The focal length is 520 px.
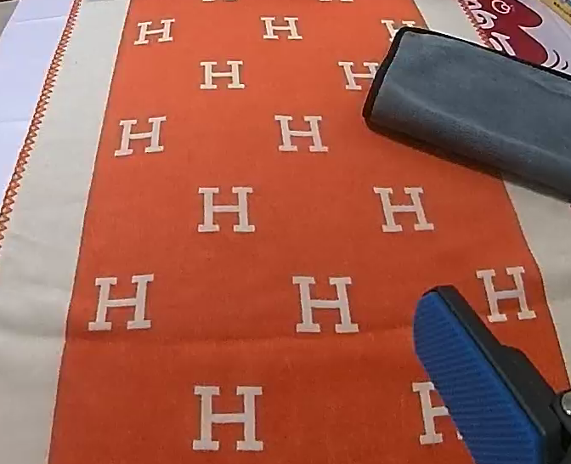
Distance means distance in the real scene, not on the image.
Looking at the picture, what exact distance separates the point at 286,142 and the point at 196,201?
105 mm

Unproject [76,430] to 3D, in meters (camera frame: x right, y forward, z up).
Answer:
(-0.135, 0.321, -0.141)

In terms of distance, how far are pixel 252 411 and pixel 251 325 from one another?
6.5cm

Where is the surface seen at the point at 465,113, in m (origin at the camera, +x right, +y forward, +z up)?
(0.181, 0.488, 0.109)

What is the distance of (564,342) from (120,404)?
33.9 centimetres

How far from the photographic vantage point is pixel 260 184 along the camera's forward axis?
0.452 meters

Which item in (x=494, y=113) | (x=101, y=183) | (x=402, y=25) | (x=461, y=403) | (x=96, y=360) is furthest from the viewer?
(x=402, y=25)

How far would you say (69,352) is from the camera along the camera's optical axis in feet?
1.157

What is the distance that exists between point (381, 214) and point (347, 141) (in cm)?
8.7

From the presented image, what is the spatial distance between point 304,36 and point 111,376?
42.8 centimetres

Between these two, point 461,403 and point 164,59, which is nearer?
point 461,403

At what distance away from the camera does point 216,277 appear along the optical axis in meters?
0.398

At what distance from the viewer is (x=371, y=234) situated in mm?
428

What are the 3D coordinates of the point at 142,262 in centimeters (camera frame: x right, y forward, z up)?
(-11.1, 40.1, -2.5)

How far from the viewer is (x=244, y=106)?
0.507 m

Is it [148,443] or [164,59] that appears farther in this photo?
[164,59]

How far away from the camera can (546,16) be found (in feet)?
2.124

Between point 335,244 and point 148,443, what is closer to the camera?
point 148,443

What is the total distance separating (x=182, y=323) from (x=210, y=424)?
0.080 m

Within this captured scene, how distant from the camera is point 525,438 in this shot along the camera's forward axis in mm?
77

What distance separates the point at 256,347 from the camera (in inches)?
14.54

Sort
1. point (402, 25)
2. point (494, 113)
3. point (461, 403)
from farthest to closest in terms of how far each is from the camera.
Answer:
point (402, 25) > point (494, 113) > point (461, 403)

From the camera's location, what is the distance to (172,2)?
61.6 cm
